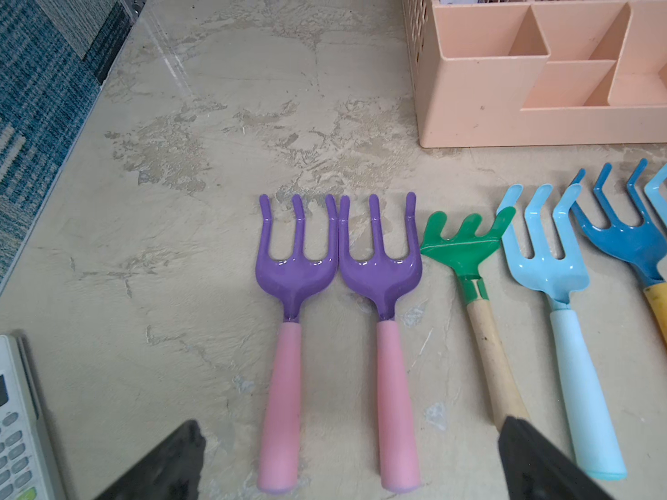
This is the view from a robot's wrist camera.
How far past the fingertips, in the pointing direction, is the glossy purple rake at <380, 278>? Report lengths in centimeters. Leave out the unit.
16.2
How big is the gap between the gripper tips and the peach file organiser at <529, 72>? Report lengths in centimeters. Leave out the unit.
27.7
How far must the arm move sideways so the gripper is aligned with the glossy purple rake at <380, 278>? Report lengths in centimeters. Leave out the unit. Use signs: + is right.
1.9
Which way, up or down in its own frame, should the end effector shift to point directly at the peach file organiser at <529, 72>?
up
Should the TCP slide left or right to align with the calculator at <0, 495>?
left
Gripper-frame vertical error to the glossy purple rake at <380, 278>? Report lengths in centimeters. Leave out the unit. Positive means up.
-3.8
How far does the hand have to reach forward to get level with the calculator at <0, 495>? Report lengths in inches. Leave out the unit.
2.0
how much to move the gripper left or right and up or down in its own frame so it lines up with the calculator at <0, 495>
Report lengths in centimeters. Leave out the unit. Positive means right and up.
(-23.2, -12.6)
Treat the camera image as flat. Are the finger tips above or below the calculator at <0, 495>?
above
